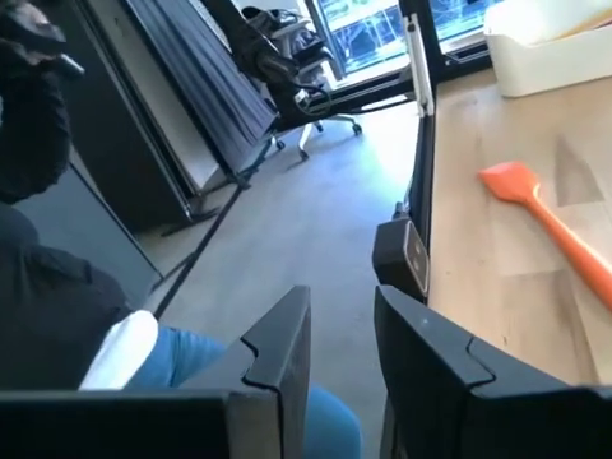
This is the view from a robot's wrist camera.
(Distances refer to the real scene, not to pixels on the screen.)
The distance from the point at <545, 117> to the point at <235, 245> is 191.7 centimetres.
The distance from the point at <482, 69> to the point at <432, 114> is 12.9 centimetres.
The distance from the point at <601, 293> to the point at <358, 32> is 364.6 centimetres.
The distance from the camera to the point at <286, 332> is 7.5 centimetres.
The photo places the point at <545, 117> at a depth of 43.6 centimetres.
The estimated depth of the point at <235, 245> from the camera is 223.1 centimetres.
The z-distance from the camera to the point at <482, 69> is 60.5 centimetres.
